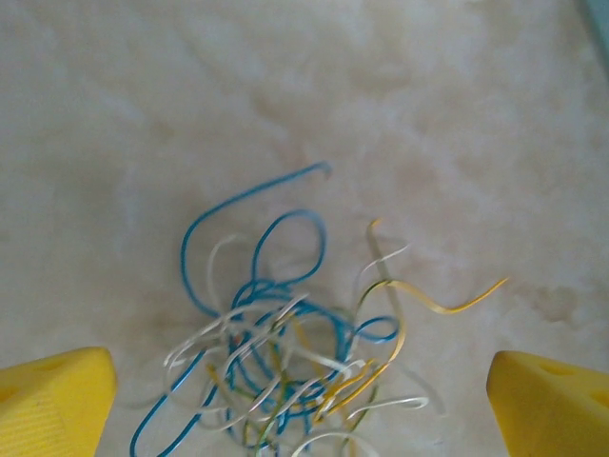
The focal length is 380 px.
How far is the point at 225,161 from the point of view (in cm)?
17.6

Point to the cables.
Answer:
(285, 348)

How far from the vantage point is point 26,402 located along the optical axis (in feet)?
0.217

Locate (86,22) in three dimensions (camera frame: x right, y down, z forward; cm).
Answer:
(-9.1, -9.0, 15.9)

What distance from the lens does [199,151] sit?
17.2 centimetres

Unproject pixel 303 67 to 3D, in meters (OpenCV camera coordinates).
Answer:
(0.003, -0.087, 0.197)

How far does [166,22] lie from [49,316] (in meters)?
0.137

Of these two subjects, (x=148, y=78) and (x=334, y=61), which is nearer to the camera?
(x=148, y=78)

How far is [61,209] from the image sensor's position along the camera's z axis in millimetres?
148

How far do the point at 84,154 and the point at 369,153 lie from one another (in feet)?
0.455

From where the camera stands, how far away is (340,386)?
0.181m

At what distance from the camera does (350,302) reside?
19.2 centimetres

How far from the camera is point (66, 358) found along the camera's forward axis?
0.084m

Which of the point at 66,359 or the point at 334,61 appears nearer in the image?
the point at 66,359

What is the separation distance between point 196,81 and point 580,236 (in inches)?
10.96

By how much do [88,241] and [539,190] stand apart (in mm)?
274

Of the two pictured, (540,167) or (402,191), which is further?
(540,167)

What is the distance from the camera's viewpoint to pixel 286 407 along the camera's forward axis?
0.564 ft
